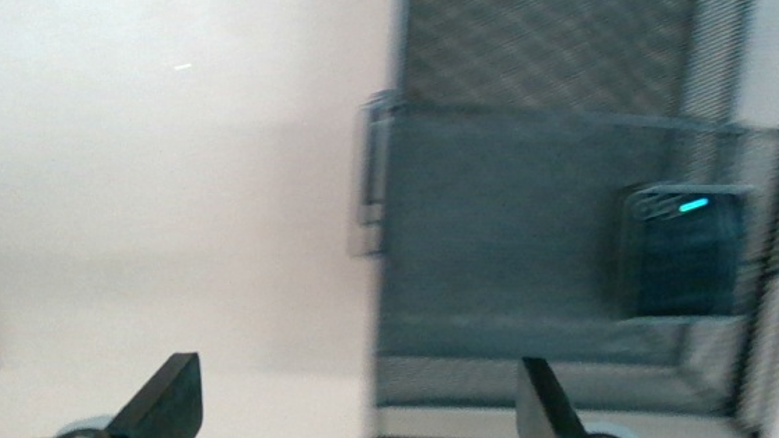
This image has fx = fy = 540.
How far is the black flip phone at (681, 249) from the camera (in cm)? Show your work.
Physical span: about 7.9 cm
Opposite edges: (679, 316), (683, 185)
Apparent span = sqrt((683 - 679)^2 + (316 - 185)^2) = 131 px
Depth = focal length * physical span / apparent span = 540 * 7.9 / 131 = 32.6 cm
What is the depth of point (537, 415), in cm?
12.6
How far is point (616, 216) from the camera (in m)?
0.327
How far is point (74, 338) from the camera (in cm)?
45.6
